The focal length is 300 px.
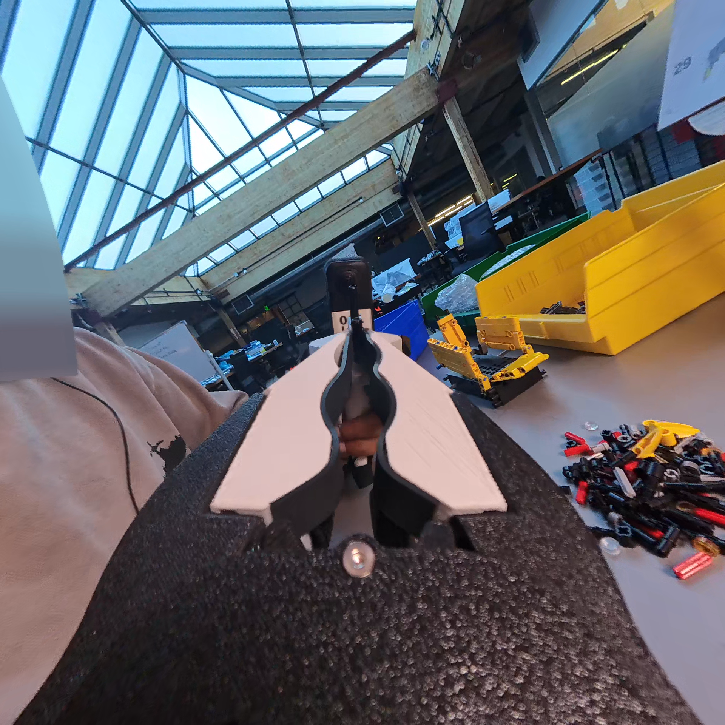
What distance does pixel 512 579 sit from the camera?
0.049 meters

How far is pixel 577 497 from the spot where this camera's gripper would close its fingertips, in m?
0.168

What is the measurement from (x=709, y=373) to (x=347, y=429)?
0.907ft

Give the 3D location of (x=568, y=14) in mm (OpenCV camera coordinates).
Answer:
(2494, -4226, 3690)

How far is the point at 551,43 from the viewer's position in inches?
158.86

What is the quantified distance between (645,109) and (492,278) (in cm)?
547.7

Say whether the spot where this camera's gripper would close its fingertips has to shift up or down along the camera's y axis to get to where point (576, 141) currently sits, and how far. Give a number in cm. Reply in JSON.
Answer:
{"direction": "up", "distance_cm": 339.0}

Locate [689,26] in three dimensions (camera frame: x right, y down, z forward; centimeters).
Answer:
(26.0, -26.7, 24.2)

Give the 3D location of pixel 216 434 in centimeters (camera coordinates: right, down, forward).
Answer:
(-3.9, 1.9, 8.0)

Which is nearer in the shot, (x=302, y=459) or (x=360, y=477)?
(x=302, y=459)

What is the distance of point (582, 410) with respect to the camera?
10.22 inches

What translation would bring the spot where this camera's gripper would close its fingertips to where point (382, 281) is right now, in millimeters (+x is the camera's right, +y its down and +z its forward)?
(199, -798, 2898)

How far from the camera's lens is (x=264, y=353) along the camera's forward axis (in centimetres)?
450.0

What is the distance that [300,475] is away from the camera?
6.9 cm

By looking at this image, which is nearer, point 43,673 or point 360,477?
point 43,673

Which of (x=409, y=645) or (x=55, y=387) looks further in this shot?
(x=55, y=387)

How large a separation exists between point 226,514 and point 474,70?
6.417 m

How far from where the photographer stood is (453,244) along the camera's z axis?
4.606 metres

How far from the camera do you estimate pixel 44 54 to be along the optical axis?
3.302 metres

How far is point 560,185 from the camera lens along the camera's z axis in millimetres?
2855

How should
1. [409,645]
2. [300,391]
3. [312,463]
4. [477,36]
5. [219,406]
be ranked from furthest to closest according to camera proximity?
[477,36] > [219,406] > [300,391] > [312,463] > [409,645]

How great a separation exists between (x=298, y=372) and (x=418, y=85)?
242.70 inches

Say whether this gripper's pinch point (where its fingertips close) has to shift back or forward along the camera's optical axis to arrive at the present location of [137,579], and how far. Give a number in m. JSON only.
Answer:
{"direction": "back", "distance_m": 0.100}

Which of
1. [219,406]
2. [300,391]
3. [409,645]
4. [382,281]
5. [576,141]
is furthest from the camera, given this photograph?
[576,141]

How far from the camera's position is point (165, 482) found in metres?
0.068

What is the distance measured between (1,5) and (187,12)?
1864 mm

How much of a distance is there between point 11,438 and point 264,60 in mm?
6656
